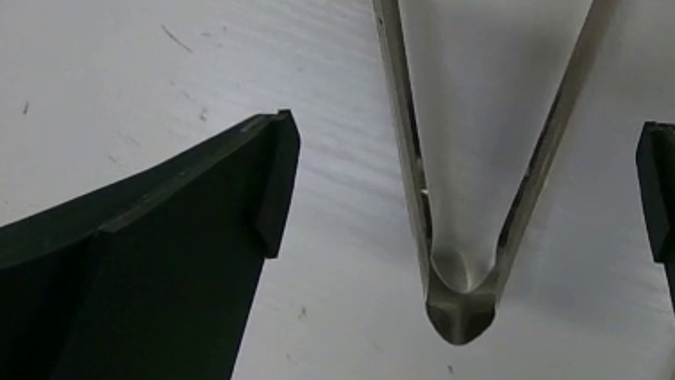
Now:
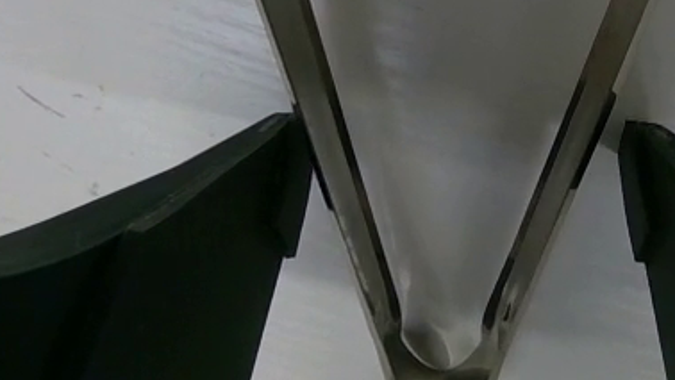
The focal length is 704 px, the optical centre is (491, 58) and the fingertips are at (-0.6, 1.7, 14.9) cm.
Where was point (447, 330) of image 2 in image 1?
[468, 252]
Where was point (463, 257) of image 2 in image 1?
[483, 195]
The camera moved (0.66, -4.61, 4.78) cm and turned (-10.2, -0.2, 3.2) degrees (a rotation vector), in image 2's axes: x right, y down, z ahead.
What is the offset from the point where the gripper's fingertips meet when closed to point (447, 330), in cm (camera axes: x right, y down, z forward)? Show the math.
Same point in image 1: (468, 252)
Lens distortion: small
Corrected for the turn = (468, 252) rotated by (10.2, 0.2, -3.2) degrees = (478, 123)
Shift in y = 123 − 330 = -207 px
Pixels from centre = 123 − 58 = 65 px
Depth = (focal length × move down − pixels from centre × move ahead) ÷ shift = (704 × (-4.61) − 65 × 4.78) ÷ (-207) = (-3245.44 − 310.7) ÷ (-207) = -3556.14 ÷ (-207) = 17.2 cm
Right of the camera = (x − centre x) × depth ÷ focal length = (447 − 491) × 17.2 ÷ 704 = -1.1 cm
Down from the camera = (y − centre y) × depth ÷ focal length = (330 − 58) × 17.2 ÷ 704 = 6.6 cm
From the fingertips = (right, down, depth) − fingertips = (-1.1, 6.6, 17.2) − (-0.6, 1.7, 14.9) = (-0.5, 4.9, 2.3) cm
Between the fingers? no
